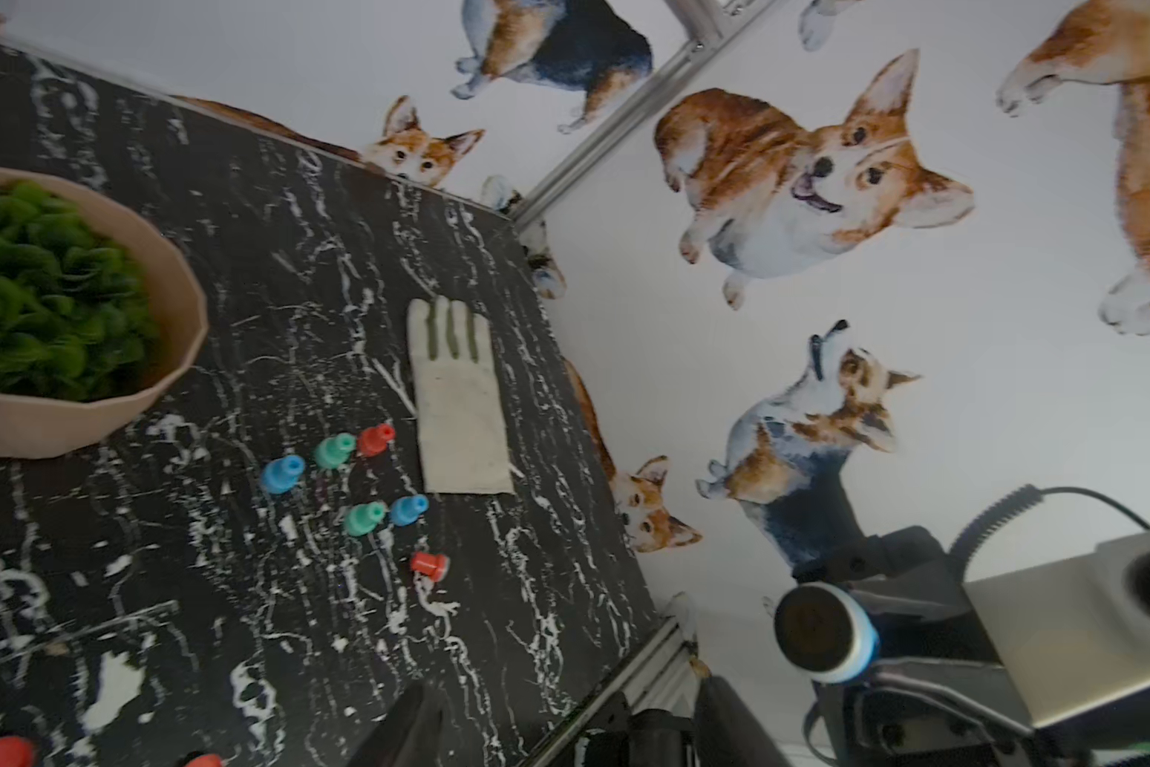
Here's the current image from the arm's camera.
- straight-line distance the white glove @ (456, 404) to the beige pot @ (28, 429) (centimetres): 37.8
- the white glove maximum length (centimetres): 24.4
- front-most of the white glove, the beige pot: beige pot
